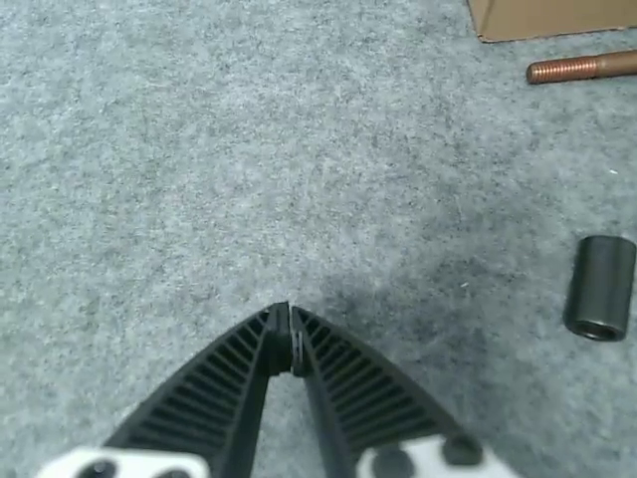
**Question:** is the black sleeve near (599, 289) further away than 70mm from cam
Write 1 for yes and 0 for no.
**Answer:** 1

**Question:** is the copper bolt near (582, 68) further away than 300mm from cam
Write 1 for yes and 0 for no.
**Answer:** 0

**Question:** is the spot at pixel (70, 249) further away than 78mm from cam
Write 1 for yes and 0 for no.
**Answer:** 1

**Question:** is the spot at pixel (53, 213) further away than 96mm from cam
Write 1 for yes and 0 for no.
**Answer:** 1

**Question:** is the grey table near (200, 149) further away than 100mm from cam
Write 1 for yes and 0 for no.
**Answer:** 1

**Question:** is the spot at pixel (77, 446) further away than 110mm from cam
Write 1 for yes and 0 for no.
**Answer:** 1

